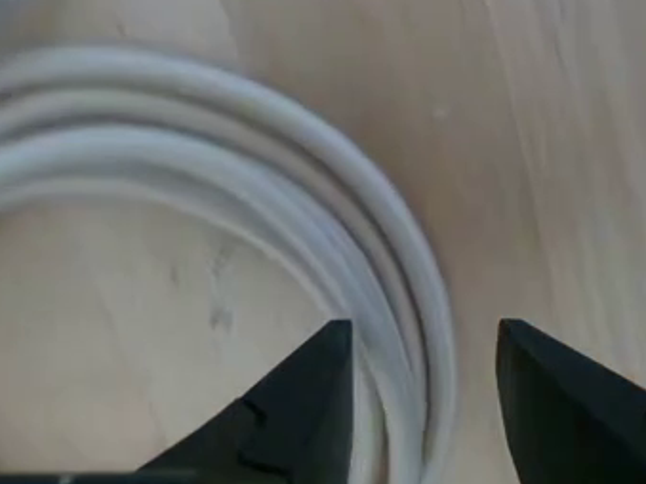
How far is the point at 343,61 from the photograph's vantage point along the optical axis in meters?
0.117

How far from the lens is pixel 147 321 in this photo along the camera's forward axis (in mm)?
138

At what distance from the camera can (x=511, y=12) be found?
112 millimetres

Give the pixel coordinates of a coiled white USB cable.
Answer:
[162,94]

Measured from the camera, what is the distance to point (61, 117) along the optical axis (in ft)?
0.400

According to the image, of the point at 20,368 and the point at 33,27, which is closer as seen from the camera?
the point at 33,27

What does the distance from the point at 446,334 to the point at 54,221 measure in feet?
0.280

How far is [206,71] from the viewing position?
118mm

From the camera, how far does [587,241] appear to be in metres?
0.125

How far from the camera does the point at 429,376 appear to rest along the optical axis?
132mm

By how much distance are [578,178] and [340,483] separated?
0.076m

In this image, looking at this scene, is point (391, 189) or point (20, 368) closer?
point (391, 189)

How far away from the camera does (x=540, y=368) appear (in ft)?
0.272

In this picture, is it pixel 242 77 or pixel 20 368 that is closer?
pixel 242 77

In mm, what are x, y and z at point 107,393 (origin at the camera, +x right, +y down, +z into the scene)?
(-49, 35, 145)

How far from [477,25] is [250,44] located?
0.141ft

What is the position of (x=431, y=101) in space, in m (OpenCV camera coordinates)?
(0.021, -0.027, 0.118)
